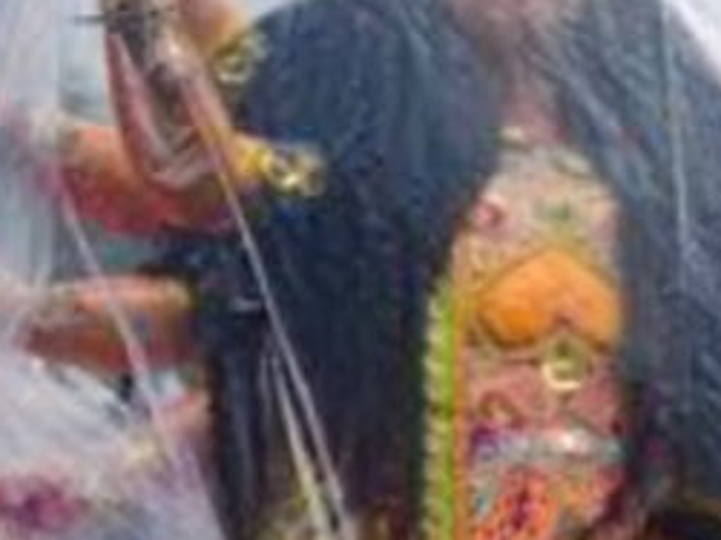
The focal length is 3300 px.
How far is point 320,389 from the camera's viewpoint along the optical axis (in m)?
3.81

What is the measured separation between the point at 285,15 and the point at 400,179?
29 centimetres

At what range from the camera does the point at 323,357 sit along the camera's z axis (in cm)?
382

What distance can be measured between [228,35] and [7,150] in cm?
30

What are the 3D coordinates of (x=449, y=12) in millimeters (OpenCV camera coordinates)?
(109, -314, 4038)

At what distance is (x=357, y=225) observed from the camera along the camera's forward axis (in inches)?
153

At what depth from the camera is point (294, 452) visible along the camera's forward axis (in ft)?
12.4

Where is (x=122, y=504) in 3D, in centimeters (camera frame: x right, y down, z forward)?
(-28, 27, 384)

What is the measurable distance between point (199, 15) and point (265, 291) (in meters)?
0.40

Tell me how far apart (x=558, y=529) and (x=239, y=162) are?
57 centimetres

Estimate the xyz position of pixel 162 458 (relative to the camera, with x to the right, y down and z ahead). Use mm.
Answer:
(-231, 219, 3846)

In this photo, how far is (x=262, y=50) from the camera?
404 cm

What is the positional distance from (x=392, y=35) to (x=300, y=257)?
1.10 feet

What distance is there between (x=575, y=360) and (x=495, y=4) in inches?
18.1

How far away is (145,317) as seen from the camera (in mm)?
3909

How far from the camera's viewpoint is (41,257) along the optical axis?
3977 mm

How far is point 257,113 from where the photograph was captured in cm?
398

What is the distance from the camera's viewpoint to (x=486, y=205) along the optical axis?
12.9 feet
